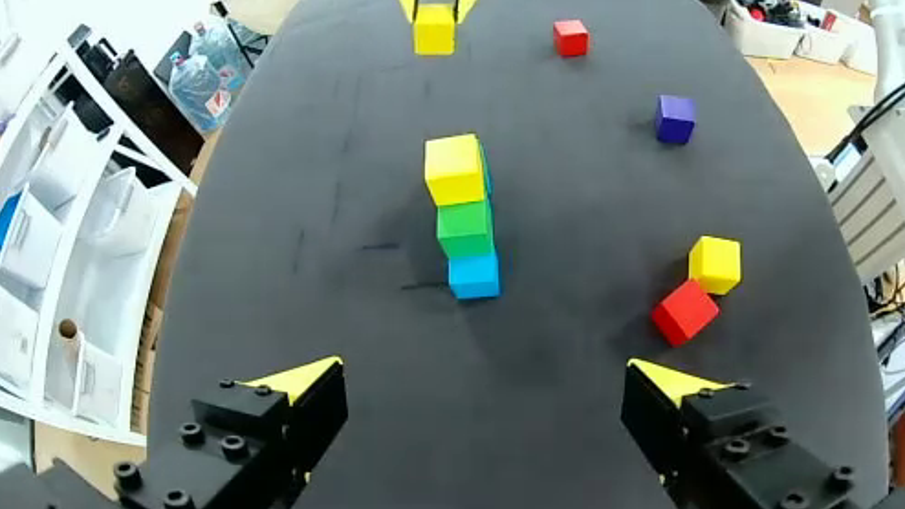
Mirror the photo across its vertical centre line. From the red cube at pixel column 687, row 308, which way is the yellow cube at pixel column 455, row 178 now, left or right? right
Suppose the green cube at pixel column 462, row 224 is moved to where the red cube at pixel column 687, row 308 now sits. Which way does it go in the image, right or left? right
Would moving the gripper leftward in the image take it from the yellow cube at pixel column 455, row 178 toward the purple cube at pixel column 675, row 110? no
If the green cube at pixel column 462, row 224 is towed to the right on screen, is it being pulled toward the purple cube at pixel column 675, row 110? yes
